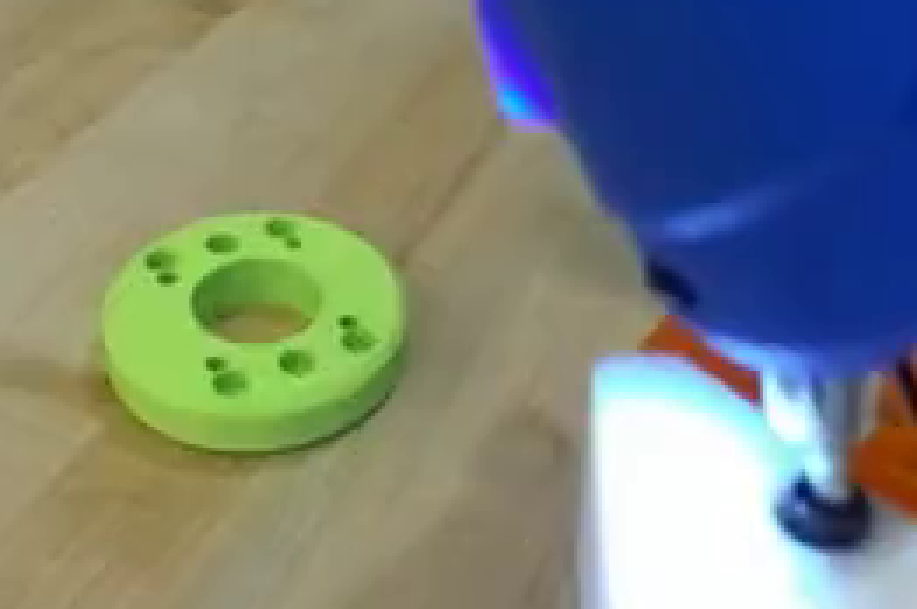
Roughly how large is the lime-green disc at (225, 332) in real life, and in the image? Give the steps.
Real span ≈ 8.4 cm
Edges: (103, 332), (404, 332)
Span in the image = 404 - 103 = 301 px
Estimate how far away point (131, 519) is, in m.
0.332
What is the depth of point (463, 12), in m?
0.560
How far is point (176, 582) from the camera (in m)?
0.319
